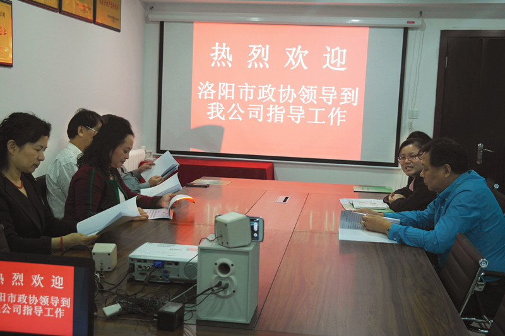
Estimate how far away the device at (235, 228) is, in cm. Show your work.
Edges: (214, 230), (251, 230)
Real span ≈ 10.7 cm
Span in pixels = 251 − 214 = 37 px
Focal length ≈ 640 px
Depth = focal length × real span / span in pixels = 640 × 10.7 / 37 = 185.1 cm
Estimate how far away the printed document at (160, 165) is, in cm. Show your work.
Edges: (145, 181), (174, 158)
Real span ≈ 24.9 cm
Span in pixels = √((174 − 145)² + (181 − 158)²) = 37 px
Depth = focal length × real span / span in pixels = 640 × 24.9 / 37 = 430.7 cm
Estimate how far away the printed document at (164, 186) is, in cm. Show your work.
Edges: (140, 193), (178, 176)
Real span ≈ 25.1 cm
Span in pixels = √((178 − 140)² + (193 − 176)²) = 42 px
Depth = focal length × real span / span in pixels = 640 × 25.1 / 42 = 382.5 cm
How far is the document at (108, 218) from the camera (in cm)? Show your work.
Edges: (78, 232), (137, 205)
Real span ≈ 27.4 cm
Span in pixels = √((137 − 78)² + (232 − 205)²) = 65 px
Depth = focal length × real span / span in pixels = 640 × 27.4 / 65 = 269.8 cm
